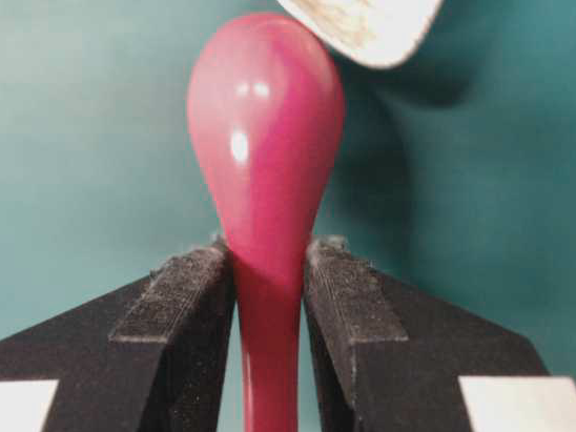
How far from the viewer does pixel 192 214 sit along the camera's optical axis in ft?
0.69

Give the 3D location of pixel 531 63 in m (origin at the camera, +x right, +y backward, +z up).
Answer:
(0.069, -0.195, 0.043)

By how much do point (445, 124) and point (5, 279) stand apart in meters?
0.15

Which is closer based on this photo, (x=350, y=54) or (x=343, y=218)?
(x=350, y=54)

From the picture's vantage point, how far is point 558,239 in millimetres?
192

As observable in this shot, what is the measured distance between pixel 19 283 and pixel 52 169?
0.04 meters

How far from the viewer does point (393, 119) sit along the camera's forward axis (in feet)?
0.66

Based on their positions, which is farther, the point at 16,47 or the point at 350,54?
the point at 16,47

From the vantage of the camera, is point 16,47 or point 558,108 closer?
point 558,108

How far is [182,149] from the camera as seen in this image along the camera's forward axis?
0.21 m

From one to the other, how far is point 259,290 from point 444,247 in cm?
6.5

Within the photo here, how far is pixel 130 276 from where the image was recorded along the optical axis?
8.40 inches

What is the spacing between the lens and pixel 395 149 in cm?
20.1

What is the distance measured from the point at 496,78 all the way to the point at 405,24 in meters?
0.04

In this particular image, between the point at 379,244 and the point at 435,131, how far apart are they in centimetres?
3.6

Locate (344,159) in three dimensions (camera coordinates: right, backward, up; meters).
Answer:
(0.017, -0.203, 0.017)

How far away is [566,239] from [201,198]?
0.350ft

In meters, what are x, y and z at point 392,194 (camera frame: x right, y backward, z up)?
(0.031, -0.200, 0.006)

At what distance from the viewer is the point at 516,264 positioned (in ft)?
0.63

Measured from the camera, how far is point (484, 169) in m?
0.20

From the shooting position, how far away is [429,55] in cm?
20.0
